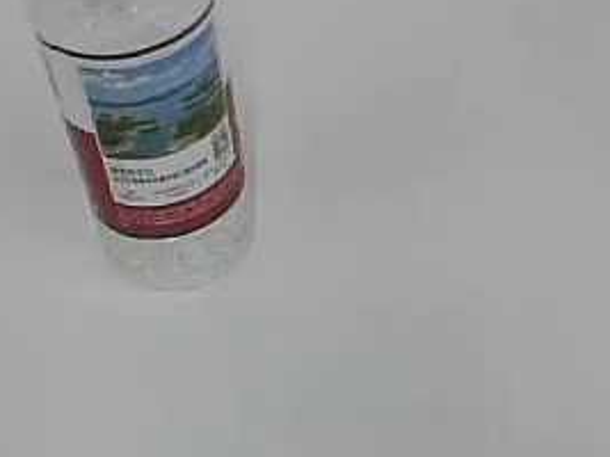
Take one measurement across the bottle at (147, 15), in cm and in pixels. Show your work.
True size ≈ 5.9 cm
Edge pixels: (40, 40), (216, 0)
Size in the image = √((216 − 40)² + (40 − 0)²) = 180 px
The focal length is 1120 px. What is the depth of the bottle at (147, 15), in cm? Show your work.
Depth = focal length × true size / size in the image = 1120 × 5.9 / 180 = 36.7 cm
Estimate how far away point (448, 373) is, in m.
0.421
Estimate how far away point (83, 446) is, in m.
0.413
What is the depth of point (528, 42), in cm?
53.4
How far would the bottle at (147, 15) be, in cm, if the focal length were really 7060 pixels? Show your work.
Depth = focal length × true size / size in the image = 7060 × 5.9 / 180 = 231.4 cm
